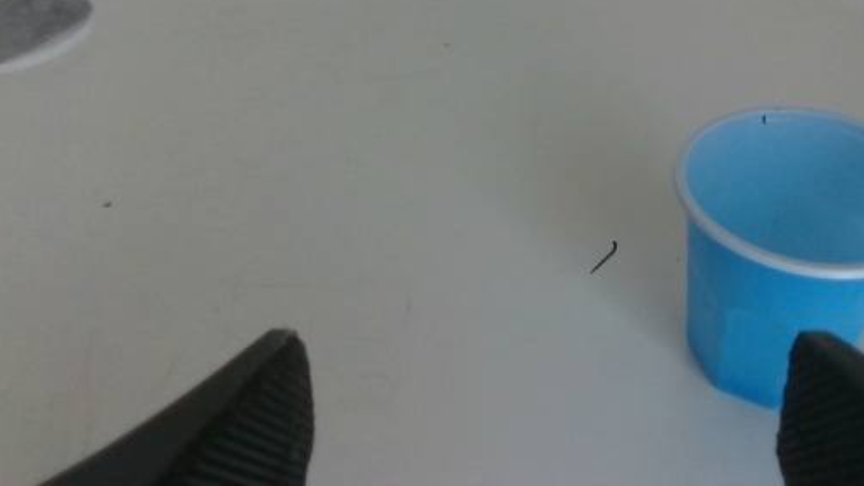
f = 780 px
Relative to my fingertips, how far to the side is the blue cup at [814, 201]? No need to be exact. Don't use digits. right: nine centimetres
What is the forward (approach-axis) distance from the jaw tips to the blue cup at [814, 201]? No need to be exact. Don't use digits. thirteen centimetres
